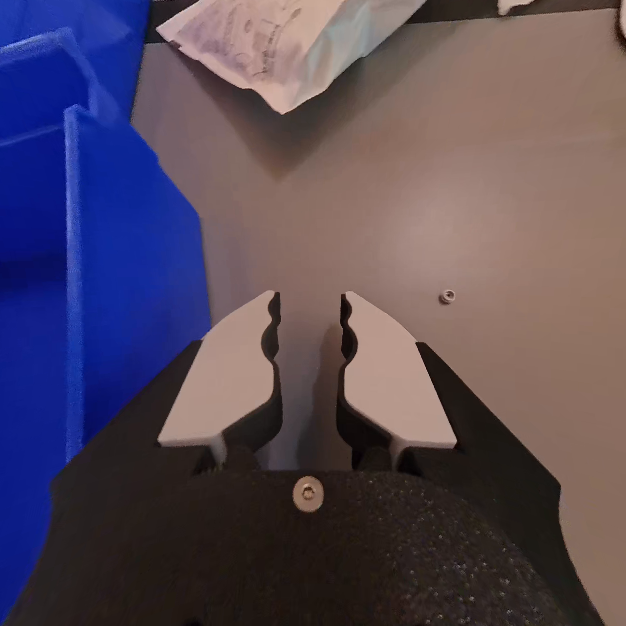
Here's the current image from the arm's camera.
How far into the scene is point 89,153, counting from the camera in cm? Answer in a sentence.
Relative to the camera, point 89,153 sits at a depth of 9.4 cm.

Tell me the distance from the viewpoint to point 286,319. Give it in cm. Answer in a sentence.
From the look of it, point 286,319 is 17.3 cm from the camera.

Between point 603,441 and point 624,70, which is at greater depth? Answer in a sentence.
In terms of distance to the camera, between point 603,441 and point 624,70 the larger belongs to point 624,70.

Guess how far point 61,158 is from the lens. Give it in cm. Answer in a sentence.
The distance from the camera to point 61,158 is 13.6 cm.

In the actual world, point 624,70 is how far from point 89,153 in cm? Answer in a sentence.
The vector from point 624,70 to point 89,153 has a length of 30.9 cm.

Looking at this photo, what's the depth of point 381,247 in cm? Answer in a sentence.
Looking through the camera, point 381,247 is about 17.3 cm away.

How far is it from point 603,441 over to point 381,247 in cm? Answer in a sentence.
The vector from point 603,441 to point 381,247 has a length of 15.7 cm.

